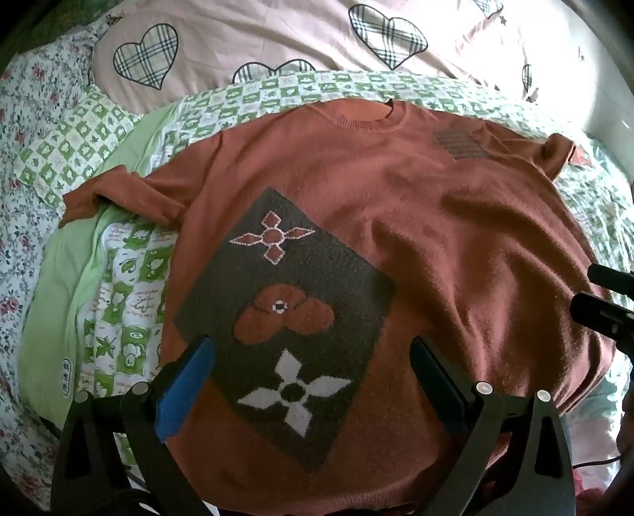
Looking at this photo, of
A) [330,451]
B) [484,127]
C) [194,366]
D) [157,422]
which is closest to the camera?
[157,422]

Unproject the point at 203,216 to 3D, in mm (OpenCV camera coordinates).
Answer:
(-112, -53, 233)

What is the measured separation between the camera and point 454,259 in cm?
18.5

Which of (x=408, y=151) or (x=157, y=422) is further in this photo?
(x=408, y=151)

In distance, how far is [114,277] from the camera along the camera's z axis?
0.201m

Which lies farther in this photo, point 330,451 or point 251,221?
point 251,221

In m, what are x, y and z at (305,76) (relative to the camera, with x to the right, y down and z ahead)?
(-0.014, -0.430, 0.429)

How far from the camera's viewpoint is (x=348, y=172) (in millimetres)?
256

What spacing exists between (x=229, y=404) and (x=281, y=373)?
0.042 metres

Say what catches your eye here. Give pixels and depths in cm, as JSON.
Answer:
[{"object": "green-and-white checked blanket", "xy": [277, 95], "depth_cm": 40.6}, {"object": "rust-orange knitted sweater", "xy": [416, 222], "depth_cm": 21.3}]

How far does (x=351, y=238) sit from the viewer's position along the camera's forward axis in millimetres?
208

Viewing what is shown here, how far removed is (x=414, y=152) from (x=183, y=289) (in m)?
0.313

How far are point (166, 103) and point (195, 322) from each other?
63.6 cm

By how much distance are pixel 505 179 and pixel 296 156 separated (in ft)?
0.901

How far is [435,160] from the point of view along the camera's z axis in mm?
270

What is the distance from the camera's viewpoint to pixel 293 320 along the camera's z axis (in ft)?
0.550

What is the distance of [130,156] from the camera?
37.2 cm

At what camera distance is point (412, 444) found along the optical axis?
116 millimetres
